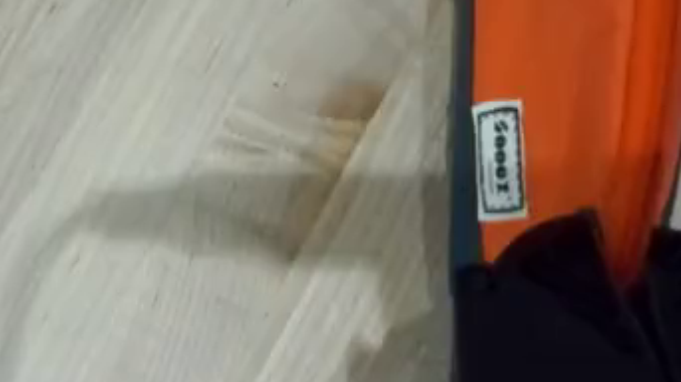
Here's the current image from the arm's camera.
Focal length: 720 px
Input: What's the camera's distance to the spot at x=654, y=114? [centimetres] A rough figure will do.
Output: 17 centimetres
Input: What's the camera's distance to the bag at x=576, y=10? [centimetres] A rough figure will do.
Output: 19 centimetres
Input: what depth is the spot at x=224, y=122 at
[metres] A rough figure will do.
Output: 0.27 metres
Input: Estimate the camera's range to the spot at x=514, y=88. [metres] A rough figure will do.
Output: 0.20 metres
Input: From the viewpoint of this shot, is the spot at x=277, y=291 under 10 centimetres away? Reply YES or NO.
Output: NO
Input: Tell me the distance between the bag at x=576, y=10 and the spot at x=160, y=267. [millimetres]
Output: 166 millimetres
